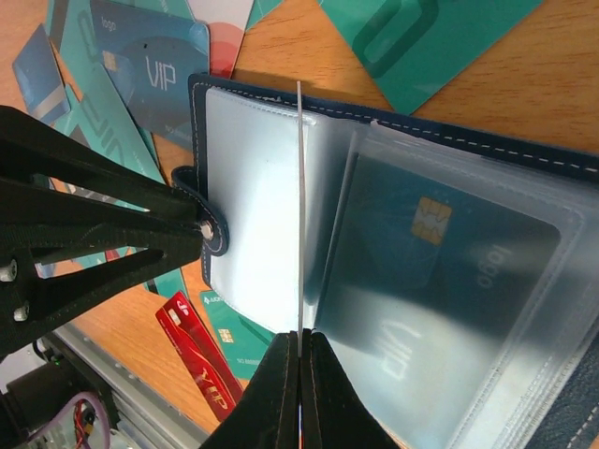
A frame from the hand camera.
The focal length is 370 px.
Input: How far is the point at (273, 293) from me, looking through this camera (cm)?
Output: 14.6 cm.
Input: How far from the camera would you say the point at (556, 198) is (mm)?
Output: Around 74 mm.
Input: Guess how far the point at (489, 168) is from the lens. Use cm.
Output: Depth: 8.1 cm.
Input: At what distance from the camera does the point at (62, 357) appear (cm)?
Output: The camera is 44.5 cm from the point at (62, 357).
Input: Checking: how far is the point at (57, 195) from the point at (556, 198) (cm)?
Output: 13.3 cm
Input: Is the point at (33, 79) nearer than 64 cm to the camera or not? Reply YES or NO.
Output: YES
